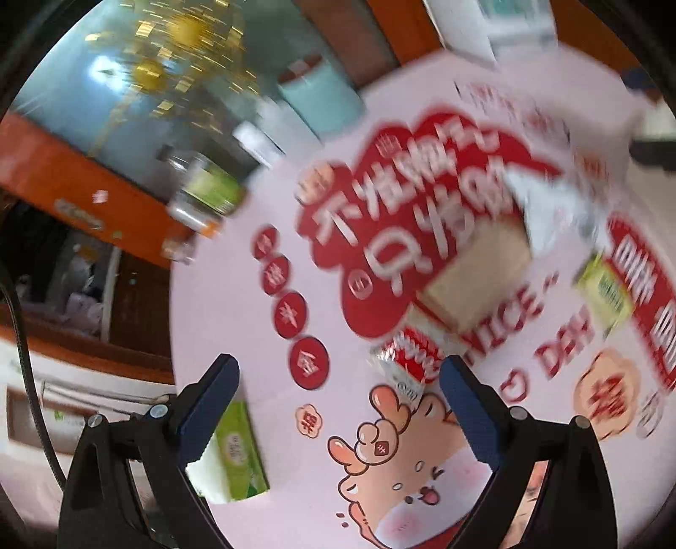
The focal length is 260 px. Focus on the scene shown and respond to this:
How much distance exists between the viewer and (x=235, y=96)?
36.6cm

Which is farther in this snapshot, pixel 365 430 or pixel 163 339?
pixel 163 339

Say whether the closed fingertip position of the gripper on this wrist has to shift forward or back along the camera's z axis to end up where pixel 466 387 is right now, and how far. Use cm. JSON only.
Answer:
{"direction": "back", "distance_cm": 4.6}

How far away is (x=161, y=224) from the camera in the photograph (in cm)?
48.3

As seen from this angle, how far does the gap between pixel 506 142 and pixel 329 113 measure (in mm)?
277

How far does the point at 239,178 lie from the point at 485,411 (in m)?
0.566

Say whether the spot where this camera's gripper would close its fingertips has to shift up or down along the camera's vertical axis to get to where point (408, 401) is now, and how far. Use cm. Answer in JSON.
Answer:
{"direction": "down", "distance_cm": 7.3}

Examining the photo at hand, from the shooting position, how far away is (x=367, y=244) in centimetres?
29.8

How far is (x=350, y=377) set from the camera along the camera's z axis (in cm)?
25.7

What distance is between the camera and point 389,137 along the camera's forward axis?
13.31 inches

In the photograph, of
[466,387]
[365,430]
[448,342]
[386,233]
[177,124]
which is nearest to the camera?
[466,387]

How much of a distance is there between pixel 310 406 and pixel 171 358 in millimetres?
1108

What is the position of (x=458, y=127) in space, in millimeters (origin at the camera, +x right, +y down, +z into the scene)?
(171, -223, 284)

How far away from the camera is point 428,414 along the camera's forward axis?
20.8 cm

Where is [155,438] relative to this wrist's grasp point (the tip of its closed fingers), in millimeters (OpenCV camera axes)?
(-53, 10, -78)

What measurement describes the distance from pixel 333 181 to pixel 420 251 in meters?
0.179

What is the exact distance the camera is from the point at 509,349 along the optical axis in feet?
0.624

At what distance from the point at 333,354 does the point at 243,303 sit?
0.173 m

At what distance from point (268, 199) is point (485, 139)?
35.9cm

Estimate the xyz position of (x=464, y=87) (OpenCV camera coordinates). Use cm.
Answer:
(21.5, -33.5, 30.1)

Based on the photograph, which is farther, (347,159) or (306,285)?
(347,159)

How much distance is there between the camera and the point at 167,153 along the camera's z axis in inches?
12.82

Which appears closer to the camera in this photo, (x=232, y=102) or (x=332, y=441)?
(x=332, y=441)

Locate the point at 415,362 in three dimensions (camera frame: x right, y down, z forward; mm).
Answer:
(69, 66, 214)

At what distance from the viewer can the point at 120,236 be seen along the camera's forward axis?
18.29 inches

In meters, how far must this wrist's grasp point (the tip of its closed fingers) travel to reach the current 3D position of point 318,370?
0.159

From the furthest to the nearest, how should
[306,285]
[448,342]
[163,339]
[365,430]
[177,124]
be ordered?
[163,339]
[177,124]
[306,285]
[365,430]
[448,342]
